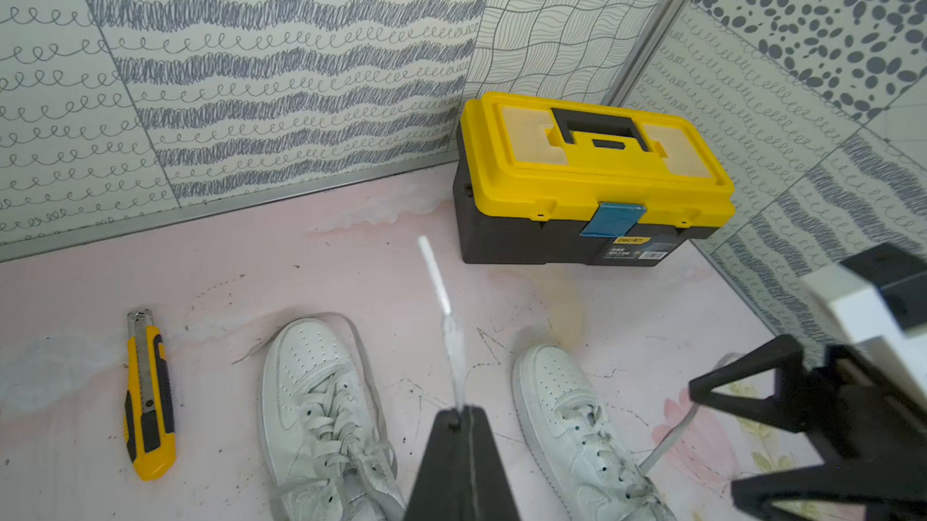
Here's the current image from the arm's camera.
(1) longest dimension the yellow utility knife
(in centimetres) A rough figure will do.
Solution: 16 cm.
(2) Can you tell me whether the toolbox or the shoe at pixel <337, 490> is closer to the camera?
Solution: The shoe.
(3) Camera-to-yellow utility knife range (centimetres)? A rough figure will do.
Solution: 36 cm.
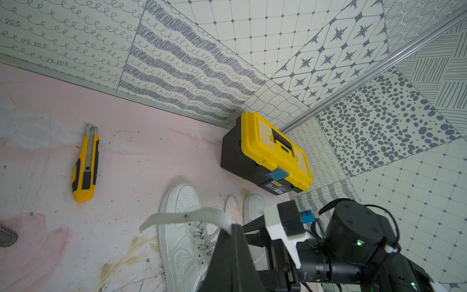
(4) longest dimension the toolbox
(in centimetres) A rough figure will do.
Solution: 37 cm.
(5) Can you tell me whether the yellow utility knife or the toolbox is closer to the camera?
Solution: The yellow utility knife.
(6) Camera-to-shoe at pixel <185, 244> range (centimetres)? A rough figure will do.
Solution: 34 cm.
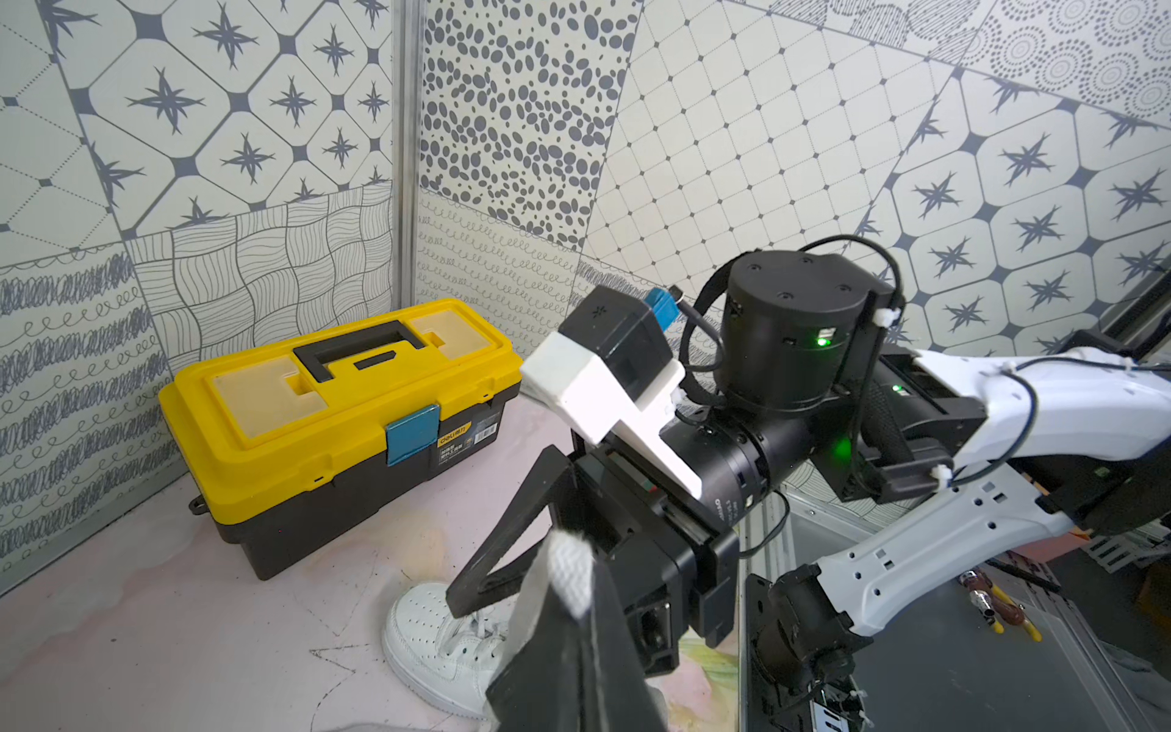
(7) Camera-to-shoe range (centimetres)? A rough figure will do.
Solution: 38 cm.
